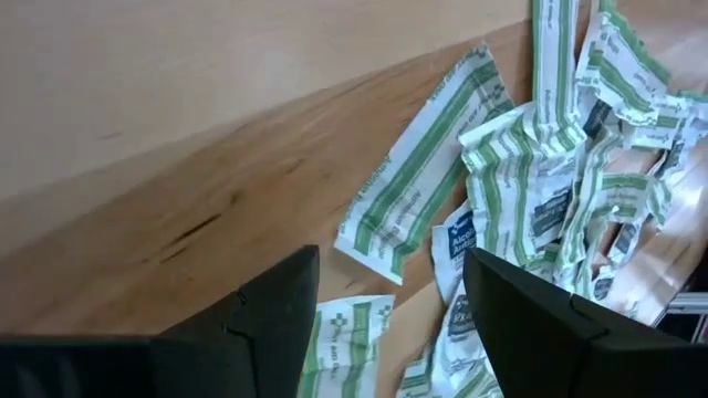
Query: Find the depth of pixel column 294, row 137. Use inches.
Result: ~4 in
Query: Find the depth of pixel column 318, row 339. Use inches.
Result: ~5 in
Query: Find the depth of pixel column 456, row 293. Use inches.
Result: ~6 in
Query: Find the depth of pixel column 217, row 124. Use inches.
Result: ~3 in
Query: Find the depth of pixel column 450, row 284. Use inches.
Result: ~6 in
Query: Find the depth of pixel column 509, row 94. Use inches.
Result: ~5 in
